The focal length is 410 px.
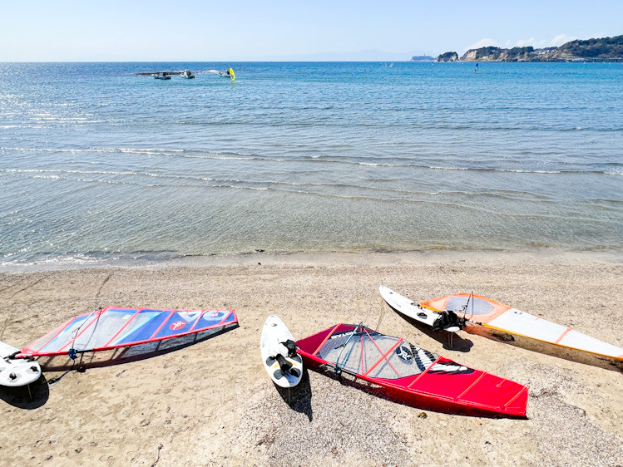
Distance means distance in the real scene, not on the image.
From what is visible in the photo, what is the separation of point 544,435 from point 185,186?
21.4 metres

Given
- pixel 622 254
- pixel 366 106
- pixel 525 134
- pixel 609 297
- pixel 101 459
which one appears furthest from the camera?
pixel 366 106

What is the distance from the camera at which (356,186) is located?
23.8m

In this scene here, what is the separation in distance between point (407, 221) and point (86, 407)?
48.2ft

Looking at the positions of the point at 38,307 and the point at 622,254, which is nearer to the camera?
the point at 38,307

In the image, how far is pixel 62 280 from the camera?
15.0 metres

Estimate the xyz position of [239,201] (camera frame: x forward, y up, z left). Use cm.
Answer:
(2212, 173, 385)

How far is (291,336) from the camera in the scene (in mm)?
11076

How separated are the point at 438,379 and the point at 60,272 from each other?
46.0 ft

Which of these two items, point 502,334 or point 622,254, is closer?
point 502,334

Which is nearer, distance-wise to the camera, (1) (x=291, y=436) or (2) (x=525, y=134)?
(1) (x=291, y=436)

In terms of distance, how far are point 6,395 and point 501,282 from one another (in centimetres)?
1470

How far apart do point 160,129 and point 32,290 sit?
2961 centimetres

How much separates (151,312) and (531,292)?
1218 cm

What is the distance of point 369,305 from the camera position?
13.1m

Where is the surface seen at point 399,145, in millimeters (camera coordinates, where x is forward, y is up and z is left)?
(32653, 7083, -7059)

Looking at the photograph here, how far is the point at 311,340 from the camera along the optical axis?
1084cm

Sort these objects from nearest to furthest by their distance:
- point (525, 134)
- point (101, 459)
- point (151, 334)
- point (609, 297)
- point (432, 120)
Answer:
1. point (101, 459)
2. point (151, 334)
3. point (609, 297)
4. point (525, 134)
5. point (432, 120)

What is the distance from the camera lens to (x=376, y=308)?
12903 millimetres

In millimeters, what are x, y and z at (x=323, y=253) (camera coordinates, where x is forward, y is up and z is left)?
(16808, -837, -518)

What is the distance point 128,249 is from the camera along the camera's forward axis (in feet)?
56.8

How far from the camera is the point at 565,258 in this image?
16.1 metres

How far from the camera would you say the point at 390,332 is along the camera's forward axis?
11791mm
